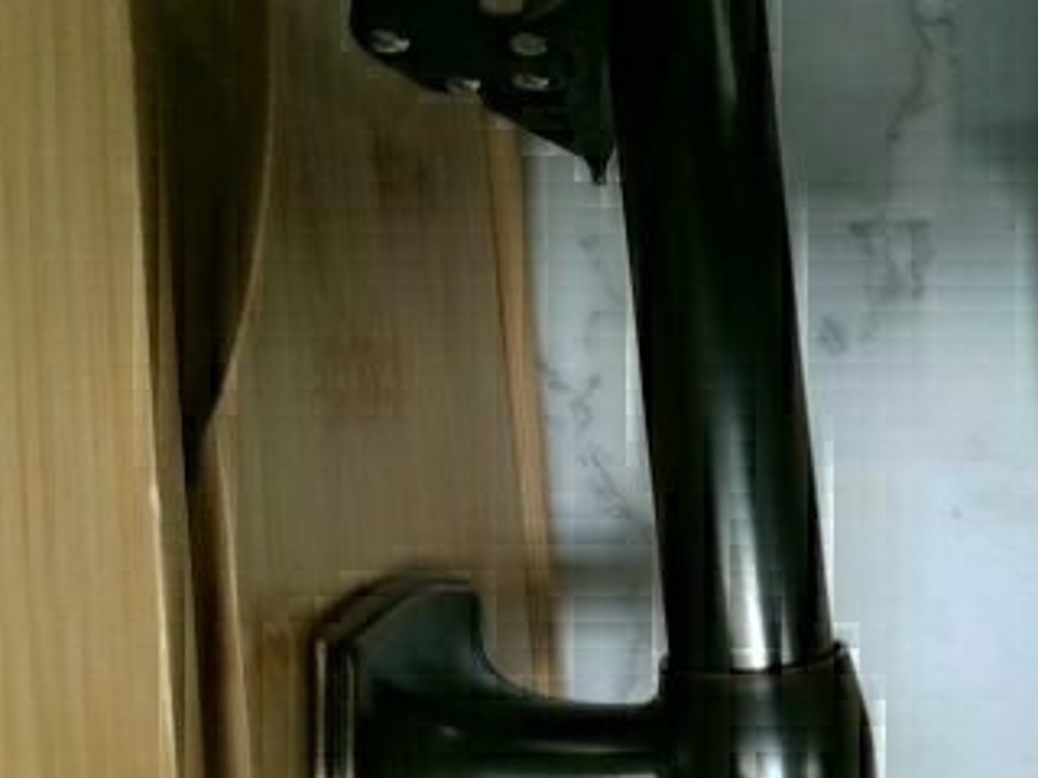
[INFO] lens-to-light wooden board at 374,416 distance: 14.0 cm
